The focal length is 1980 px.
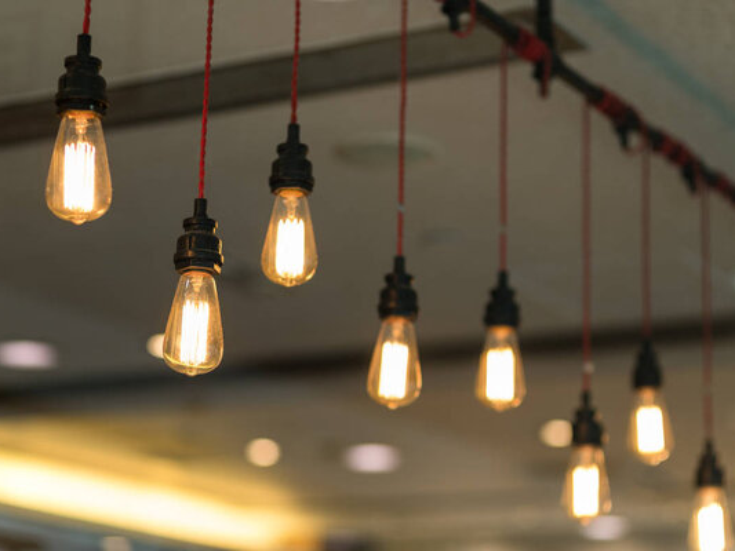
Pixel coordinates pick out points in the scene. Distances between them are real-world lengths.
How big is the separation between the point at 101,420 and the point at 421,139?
4.87m

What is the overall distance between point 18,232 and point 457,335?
186cm

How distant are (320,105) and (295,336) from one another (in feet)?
8.92

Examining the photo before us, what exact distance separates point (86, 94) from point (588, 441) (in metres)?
1.73

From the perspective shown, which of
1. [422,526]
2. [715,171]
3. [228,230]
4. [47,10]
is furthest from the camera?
[422,526]

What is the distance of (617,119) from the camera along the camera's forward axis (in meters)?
3.52

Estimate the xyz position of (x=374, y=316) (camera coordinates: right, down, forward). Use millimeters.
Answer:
(21, 125, 6092)

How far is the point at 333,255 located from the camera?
5203 mm

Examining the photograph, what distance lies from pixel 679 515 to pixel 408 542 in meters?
1.83

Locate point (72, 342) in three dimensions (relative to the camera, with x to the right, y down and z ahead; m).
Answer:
(-1.00, 0.23, 6.70)

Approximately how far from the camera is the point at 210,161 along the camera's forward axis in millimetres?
4285

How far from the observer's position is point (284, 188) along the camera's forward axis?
2.30 meters

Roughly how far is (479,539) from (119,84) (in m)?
8.29

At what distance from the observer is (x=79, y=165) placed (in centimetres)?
204

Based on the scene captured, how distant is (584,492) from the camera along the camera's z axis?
3.47 meters

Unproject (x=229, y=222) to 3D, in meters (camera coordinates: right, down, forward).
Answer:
(-0.34, -0.13, 4.84)

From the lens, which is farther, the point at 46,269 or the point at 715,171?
the point at 46,269

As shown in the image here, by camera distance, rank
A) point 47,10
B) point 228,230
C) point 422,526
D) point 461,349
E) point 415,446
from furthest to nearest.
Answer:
point 422,526
point 415,446
point 461,349
point 228,230
point 47,10

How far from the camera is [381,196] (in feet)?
15.0

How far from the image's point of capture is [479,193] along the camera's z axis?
14.9ft

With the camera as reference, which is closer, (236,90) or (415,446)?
(236,90)

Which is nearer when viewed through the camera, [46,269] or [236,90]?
[236,90]

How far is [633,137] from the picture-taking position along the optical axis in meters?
4.05
